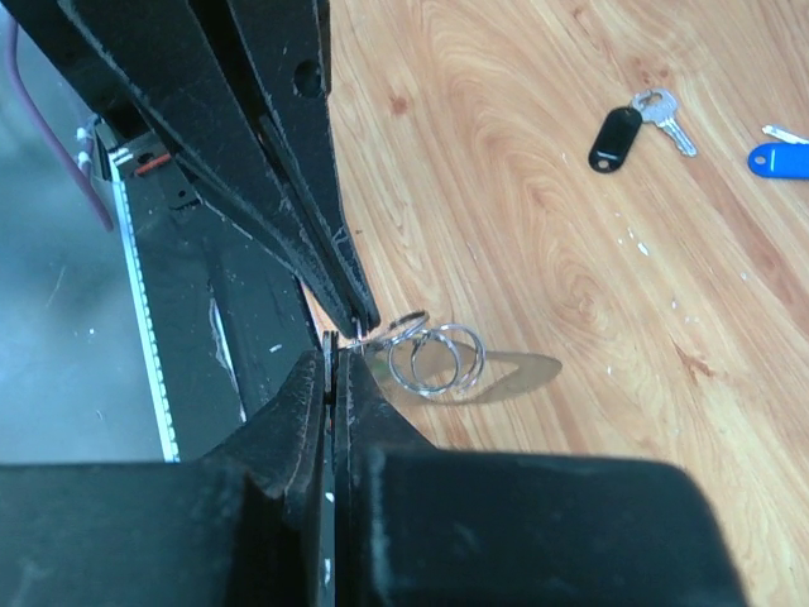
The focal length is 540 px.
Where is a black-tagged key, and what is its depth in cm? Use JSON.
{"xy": [616, 138], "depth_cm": 34.9}
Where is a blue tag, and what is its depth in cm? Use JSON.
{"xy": [779, 161], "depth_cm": 31.6}
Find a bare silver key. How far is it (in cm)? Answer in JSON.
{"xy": [656, 101], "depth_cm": 35.0}
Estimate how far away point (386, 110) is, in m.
0.412
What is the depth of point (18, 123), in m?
0.528
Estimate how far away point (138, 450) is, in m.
0.389
